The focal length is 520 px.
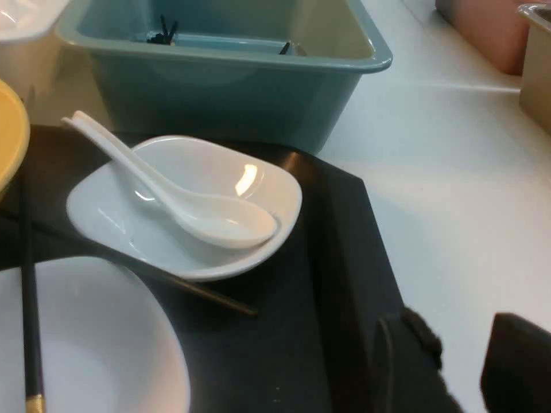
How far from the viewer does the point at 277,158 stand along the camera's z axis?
38.5 centimetres

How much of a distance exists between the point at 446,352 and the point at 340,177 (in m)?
0.131

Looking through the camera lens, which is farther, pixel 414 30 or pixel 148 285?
pixel 414 30

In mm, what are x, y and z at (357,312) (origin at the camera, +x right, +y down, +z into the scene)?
(39, 51, 249)

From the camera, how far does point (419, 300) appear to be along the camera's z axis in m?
0.311

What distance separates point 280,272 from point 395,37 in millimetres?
462

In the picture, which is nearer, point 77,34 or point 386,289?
point 386,289

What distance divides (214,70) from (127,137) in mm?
88

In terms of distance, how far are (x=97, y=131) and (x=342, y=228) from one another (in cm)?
16.7

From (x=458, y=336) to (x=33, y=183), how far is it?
28.4cm

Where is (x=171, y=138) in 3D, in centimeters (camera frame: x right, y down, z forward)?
(-7.1, -4.6, 35.4)

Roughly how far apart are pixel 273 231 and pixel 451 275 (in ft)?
0.401

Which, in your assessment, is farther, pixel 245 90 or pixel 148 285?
pixel 245 90

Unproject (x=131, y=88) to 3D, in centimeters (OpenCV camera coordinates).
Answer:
(-9.9, -8.1, 35.6)

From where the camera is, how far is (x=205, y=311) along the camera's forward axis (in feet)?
0.912

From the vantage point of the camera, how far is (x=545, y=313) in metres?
0.312

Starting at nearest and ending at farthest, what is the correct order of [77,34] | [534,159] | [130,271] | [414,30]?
1. [130,271]
2. [77,34]
3. [534,159]
4. [414,30]

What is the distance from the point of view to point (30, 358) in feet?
0.726

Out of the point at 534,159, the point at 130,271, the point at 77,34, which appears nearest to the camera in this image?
the point at 130,271

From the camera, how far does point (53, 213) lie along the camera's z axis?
32.6 cm

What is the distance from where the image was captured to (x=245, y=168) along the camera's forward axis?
0.341 metres

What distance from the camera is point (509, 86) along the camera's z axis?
571mm

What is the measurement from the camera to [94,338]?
247mm
